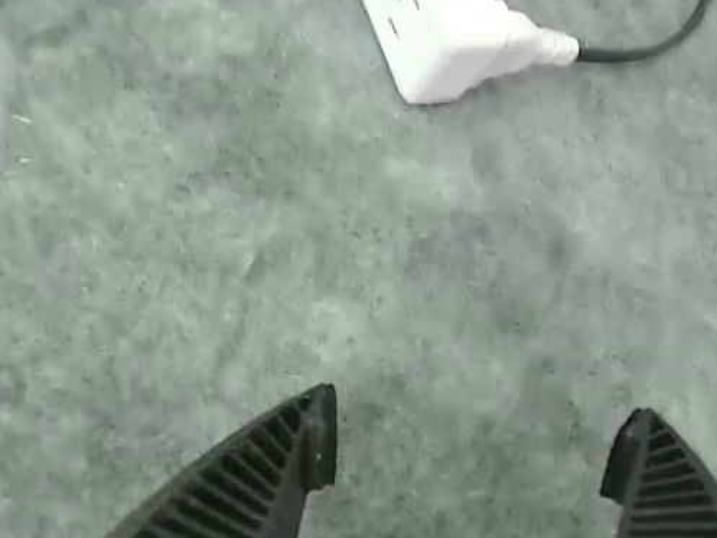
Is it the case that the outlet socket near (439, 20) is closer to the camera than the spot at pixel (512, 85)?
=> yes
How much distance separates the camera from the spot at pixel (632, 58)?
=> 220 millimetres
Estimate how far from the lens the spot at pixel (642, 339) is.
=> 188 millimetres
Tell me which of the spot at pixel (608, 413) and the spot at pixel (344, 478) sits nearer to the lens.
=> the spot at pixel (344, 478)
